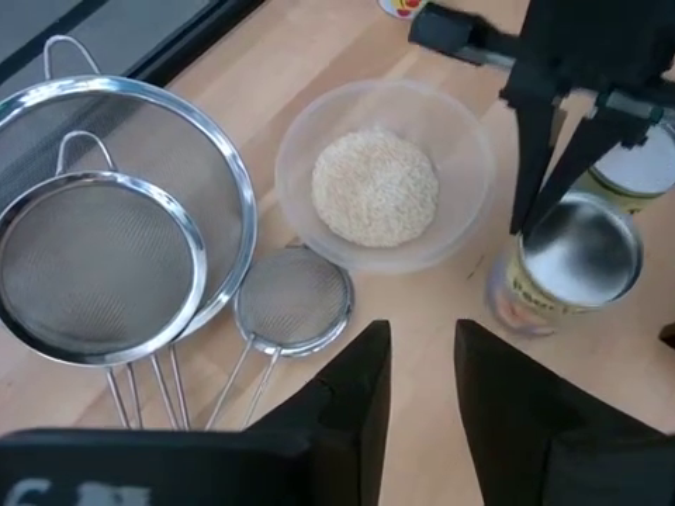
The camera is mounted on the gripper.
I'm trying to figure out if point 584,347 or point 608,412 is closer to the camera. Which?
point 608,412
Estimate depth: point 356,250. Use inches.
13.4 inches
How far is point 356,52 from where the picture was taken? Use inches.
16.5 inches
